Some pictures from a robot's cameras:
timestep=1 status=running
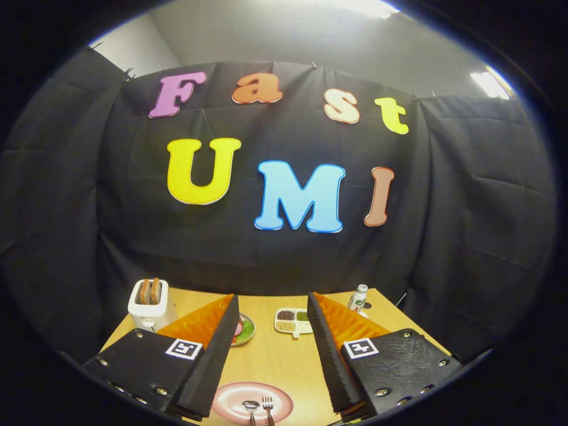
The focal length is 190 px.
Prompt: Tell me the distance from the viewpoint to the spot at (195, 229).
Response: Its depth is about 26.9 in.

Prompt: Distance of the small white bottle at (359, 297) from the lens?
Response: Around 23.5 in.

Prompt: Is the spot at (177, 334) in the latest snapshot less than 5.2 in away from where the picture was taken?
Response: yes

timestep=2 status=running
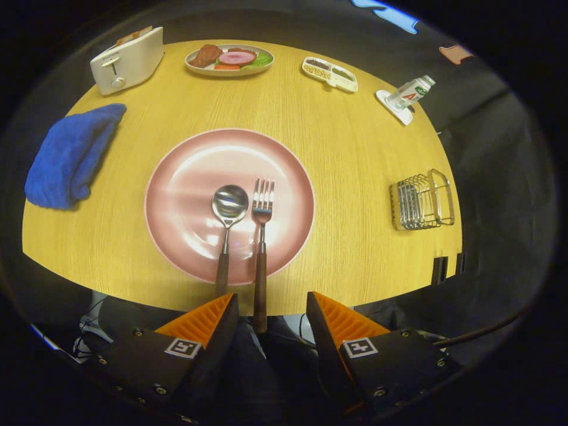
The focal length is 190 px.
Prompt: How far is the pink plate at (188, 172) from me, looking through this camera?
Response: Roughly 8.5 in from the viewpoint.

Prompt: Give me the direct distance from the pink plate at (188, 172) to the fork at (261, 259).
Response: Close to 6.0 in.

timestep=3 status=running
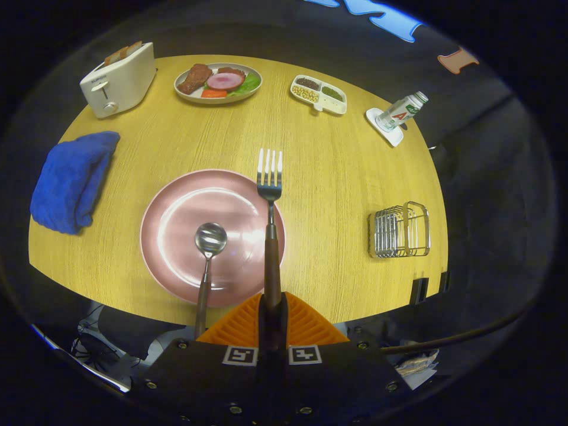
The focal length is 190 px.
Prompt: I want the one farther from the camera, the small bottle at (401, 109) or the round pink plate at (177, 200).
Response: The small bottle lies farther out.

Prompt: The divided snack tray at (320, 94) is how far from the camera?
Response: 16.3 in or so.

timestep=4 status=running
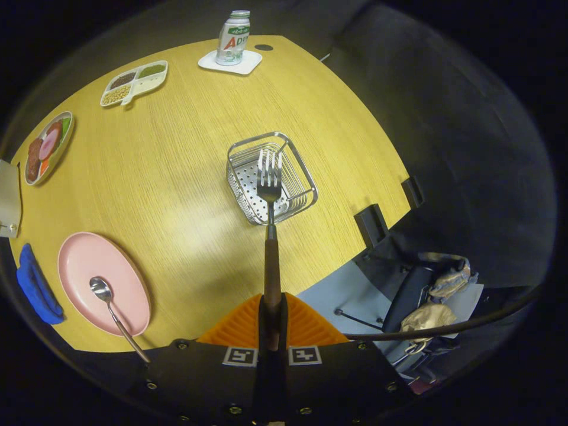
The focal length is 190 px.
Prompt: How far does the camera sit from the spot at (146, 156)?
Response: 9.6 in from the camera.

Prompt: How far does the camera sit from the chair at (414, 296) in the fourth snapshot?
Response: 33.3 in, roughly.

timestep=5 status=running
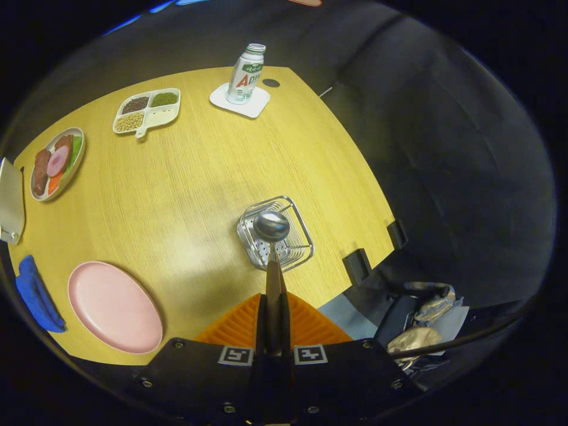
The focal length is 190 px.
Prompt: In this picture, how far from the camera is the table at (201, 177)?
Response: Estimated at 13.0 in.

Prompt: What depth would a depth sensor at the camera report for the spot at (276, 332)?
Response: It's about 3.7 in away.

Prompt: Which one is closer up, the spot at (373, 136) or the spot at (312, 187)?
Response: Looks like the spot at (312, 187).

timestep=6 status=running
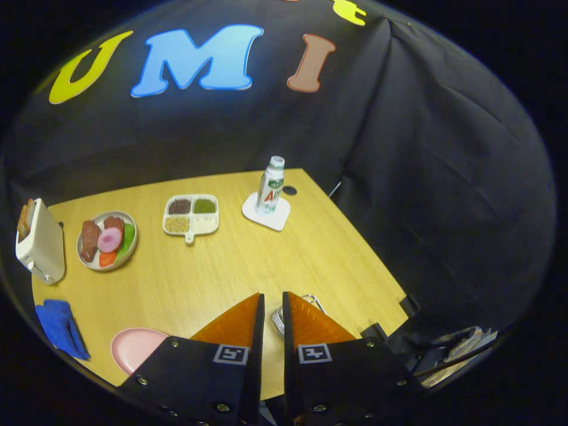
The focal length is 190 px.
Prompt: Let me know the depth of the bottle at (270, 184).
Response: 19.9 in or so.

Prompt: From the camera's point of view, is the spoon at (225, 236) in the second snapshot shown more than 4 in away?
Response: yes

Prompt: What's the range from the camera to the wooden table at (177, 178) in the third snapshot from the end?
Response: Approximately 10.2 in.

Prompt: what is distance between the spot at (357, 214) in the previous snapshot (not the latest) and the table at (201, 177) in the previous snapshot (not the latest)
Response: Around 14.3 in, point to point.

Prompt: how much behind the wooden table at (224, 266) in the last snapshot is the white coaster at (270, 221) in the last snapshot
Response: Roughly 6.0 in farther from the camera.

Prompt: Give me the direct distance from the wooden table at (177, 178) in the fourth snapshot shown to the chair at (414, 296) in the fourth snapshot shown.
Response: It's about 51.1 in.

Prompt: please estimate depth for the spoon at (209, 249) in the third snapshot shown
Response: The spoon at (209, 249) in the third snapshot shown sits about 9.6 in away.

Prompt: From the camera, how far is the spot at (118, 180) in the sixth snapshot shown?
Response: I'd say 17.9 in.

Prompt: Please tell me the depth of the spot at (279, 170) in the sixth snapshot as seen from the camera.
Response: 19.0 in from the camera.

